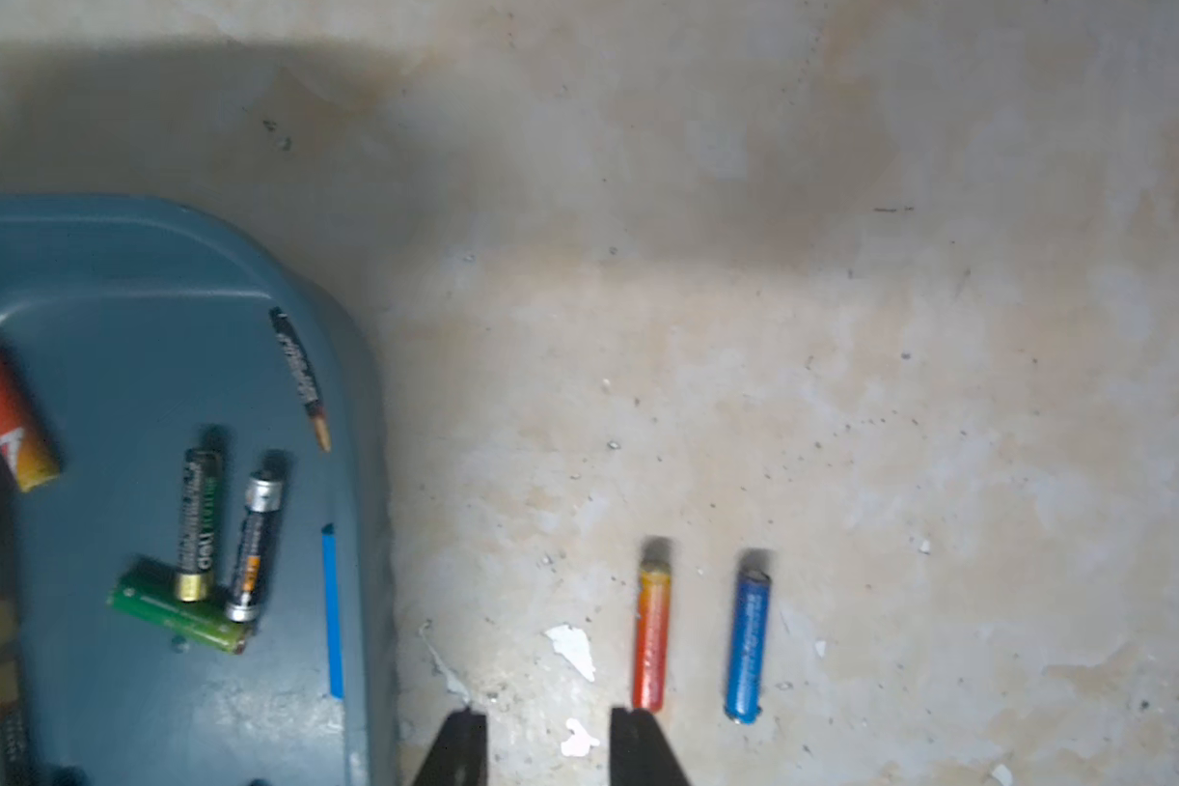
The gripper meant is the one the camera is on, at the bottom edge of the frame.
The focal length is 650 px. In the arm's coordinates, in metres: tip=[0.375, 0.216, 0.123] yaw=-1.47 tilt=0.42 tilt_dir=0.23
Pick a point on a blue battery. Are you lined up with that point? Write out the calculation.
Blue battery: at (754, 586)
Going straight down, the gripper lands at: (539, 535)
Offset right in the image ~ 0.064 m
Offset up in the image ~ -0.011 m
Image right, in the arm's axes = (cos(yaw), sin(yaw)) = (cos(-1.47), sin(-1.47)) = (0.101, -0.995)
Image up, in the arm's axes = (-sin(yaw), cos(yaw)) = (0.995, 0.101)
Move = offset right * image right + offset up * image up = 0.064 * (0.101, -0.995) + (-0.011) * (0.995, 0.101) = (-0.004, -0.065) m
Goal = tip + move = (0.375, 0.216) + (-0.004, -0.065) = (0.371, 0.151) m
Length of the move = sqrt((-0.004)**2 + (-0.065)**2) = 0.065 m
Lined up (within 0.02 m)? 0.065 >= 0.02, so no
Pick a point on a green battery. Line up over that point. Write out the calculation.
Green battery: at (136, 598)
Going straight down, the gripper lands at: (539, 535)
Offset right in the image ~ -0.123 m
Offset up in the image ~ -0.018 m
Image right, in the arm's axes = (cos(yaw), sin(yaw)) = (cos(-1.47), sin(-1.47)) = (0.101, -0.995)
Image up, in the arm's axes = (-sin(yaw), cos(yaw)) = (0.995, 0.101)
Move = offset right * image right + offset up * image up = -0.123 * (0.101, -0.995) + (-0.018) * (0.995, 0.101) = (-0.030, 0.121) m
Goal = tip + move = (0.375, 0.216) + (-0.030, 0.121) = (0.345, 0.337) m
Length of the move = sqrt((-0.030)**2 + 0.121**2) = 0.125 m
Lined up before moving (within 0.02 m)? 0.125 >= 0.02, so no
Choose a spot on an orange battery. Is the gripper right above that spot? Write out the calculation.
Orange battery: at (1, 401)
Going straight down, the gripper lands at: (539, 535)
Offset right in the image ~ -0.163 m
Offset up in the image ~ 0.039 m
Image right, in the arm's axes = (cos(yaw), sin(yaw)) = (cos(-1.47), sin(-1.47)) = (0.101, -0.995)
Image up, in the arm's axes = (-sin(yaw), cos(yaw)) = (0.995, 0.101)
Move = offset right * image right + offset up * image up = -0.163 * (0.101, -0.995) + 0.039 * (0.995, 0.101) = (0.022, 0.166) m
Goal = tip + move = (0.375, 0.216) + (0.022, 0.166) = (0.397, 0.382) m
Length of the move = sqrt(0.022**2 + 0.166**2) = 0.167 m
Lined up (within 0.02 m)? 0.167 >= 0.02, so no
